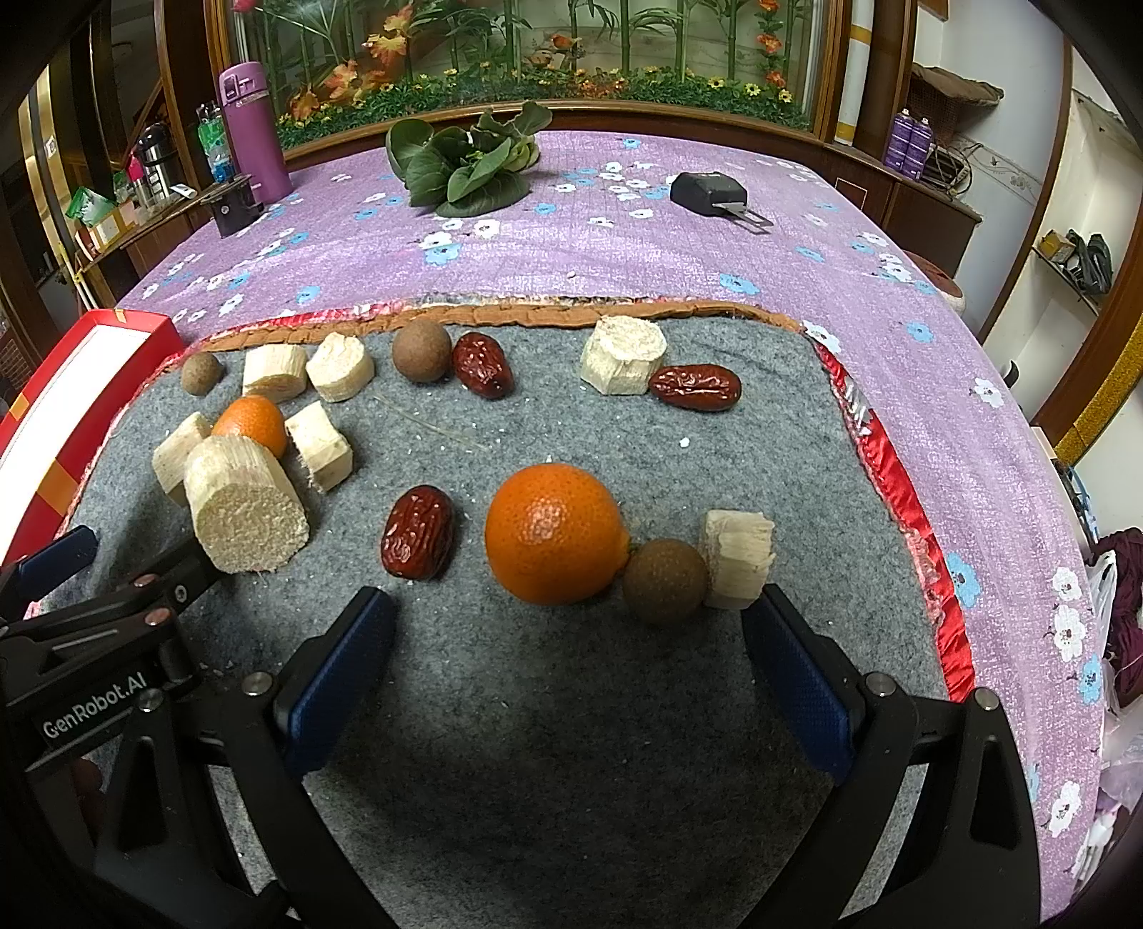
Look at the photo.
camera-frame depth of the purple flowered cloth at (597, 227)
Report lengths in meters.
Maybe 0.257 meters.
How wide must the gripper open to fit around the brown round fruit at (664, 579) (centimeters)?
My estimate is 2.1 centimeters.
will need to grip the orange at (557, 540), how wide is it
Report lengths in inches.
About 1.3 inches.
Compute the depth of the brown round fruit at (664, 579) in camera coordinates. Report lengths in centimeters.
Estimated at 9.6 centimeters.
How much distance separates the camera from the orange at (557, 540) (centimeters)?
The camera is 9.4 centimeters from the orange at (557, 540).
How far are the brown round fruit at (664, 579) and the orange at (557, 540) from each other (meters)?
0.026 meters or so.
